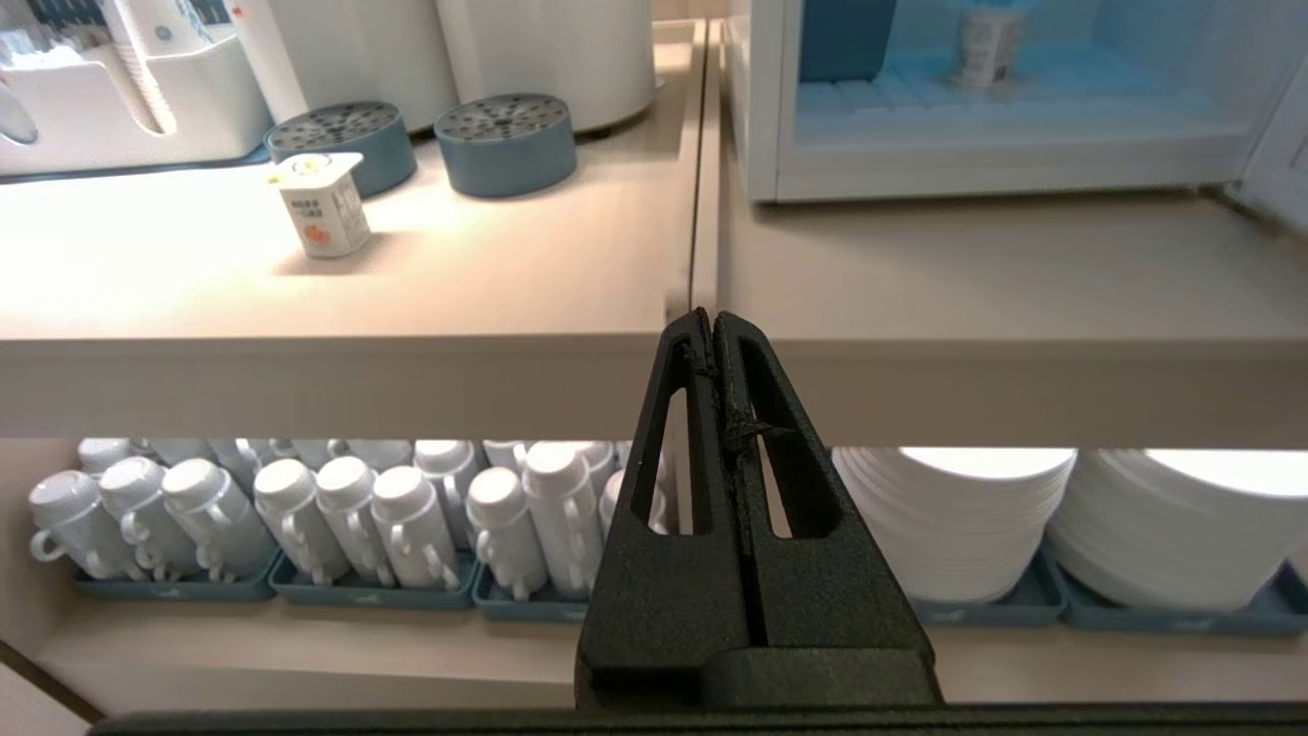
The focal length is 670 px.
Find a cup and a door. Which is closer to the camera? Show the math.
Cup: at (318, 204), depth ≈ 47.6 cm
Door: at (1272, 153), depth ≈ 43.2 cm
Depths: 43.2 < 47.6
Answer: door
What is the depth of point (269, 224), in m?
0.56
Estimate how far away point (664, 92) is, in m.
0.74
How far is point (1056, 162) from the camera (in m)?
0.47
